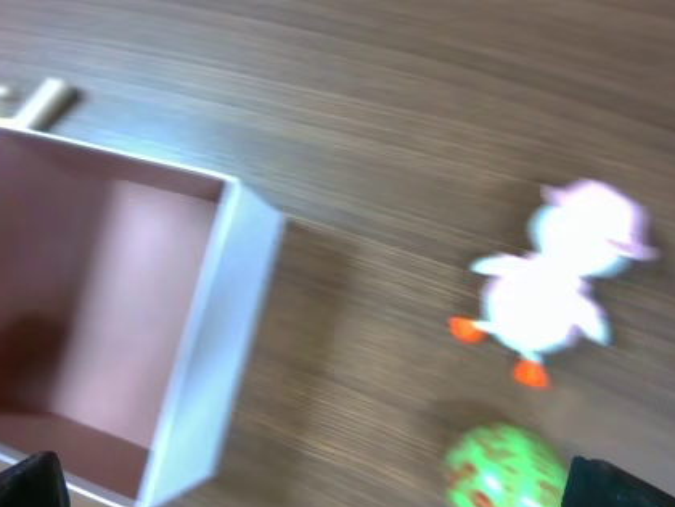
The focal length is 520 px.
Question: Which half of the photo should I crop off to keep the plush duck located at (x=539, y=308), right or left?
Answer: left

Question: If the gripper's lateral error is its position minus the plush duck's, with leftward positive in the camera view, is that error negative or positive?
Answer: positive

